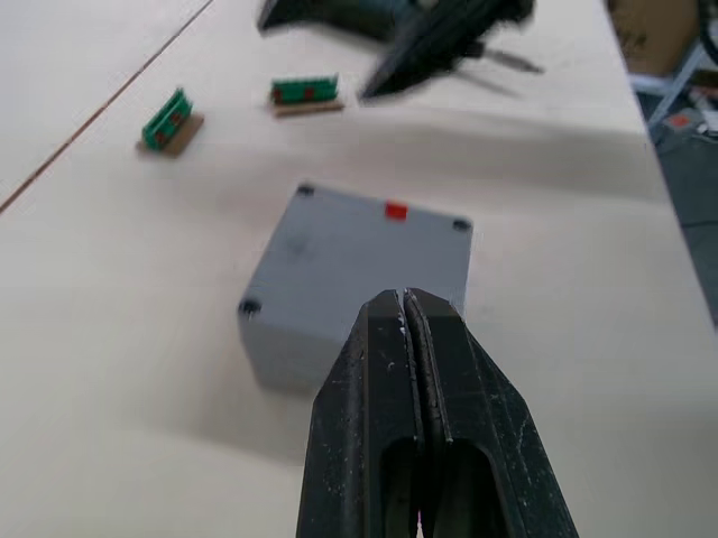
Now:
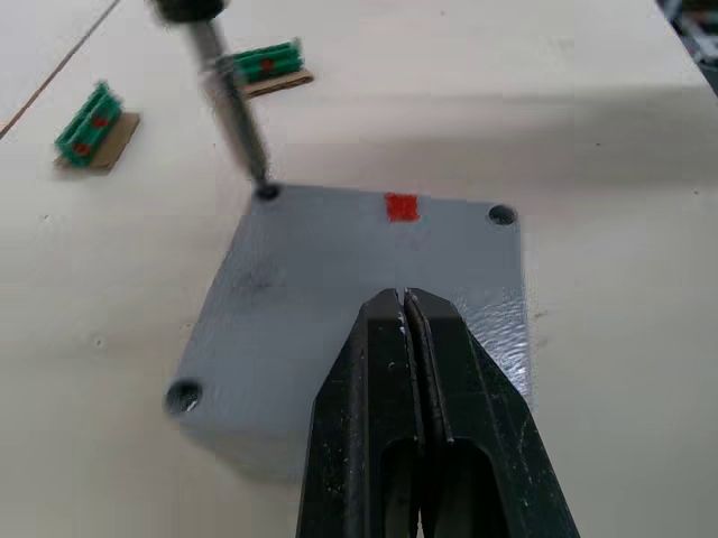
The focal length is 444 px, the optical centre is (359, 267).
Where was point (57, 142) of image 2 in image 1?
[144, 130]
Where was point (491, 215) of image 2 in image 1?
[454, 224]
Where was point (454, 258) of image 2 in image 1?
[426, 244]
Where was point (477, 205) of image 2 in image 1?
[446, 216]
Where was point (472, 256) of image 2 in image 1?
[438, 245]
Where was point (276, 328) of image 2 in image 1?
[306, 270]
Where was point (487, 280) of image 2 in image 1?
[444, 260]
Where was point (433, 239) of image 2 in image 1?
[414, 231]
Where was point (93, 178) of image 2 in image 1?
[165, 162]
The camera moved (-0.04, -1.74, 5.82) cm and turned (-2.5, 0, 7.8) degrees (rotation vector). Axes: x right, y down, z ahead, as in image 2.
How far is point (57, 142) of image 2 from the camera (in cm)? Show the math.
Match in image 1: (144, 130)
Lens distortion: small
Without the rotation = (144, 130) rotated by (2.5, 0, -7.8) degrees = (123, 140)
Parallax in x = 123 - 57 = 66 px
Pixels from centre = 123 - 359 = -236 px
Depth = (focal length * move right - pixels from centre * move ahead) / parallax = (444 * (-0.04) - (-236) * 5.82) / 66 = (-17.76 - (-1373.52)) / 66 = 1355.76 / 66 = 20.5 cm
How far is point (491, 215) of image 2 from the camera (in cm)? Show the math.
Match in image 1: (454, 224)
Lens distortion: small
Without the rotation = (454, 224) rotated by (2.5, 0, -7.8) degrees = (446, 192)
Parallax in x = 446 - 491 = -45 px
Pixels from centre = 446 - 359 = 87 px
Depth = (focal length * move right - pixels from centre * move ahead) / parallax = (444 * (-0.04) - 87 * 5.82) / (-45) = (-17.76 - 506.34) / (-45) = -524.1 / (-45) = 11.6 cm
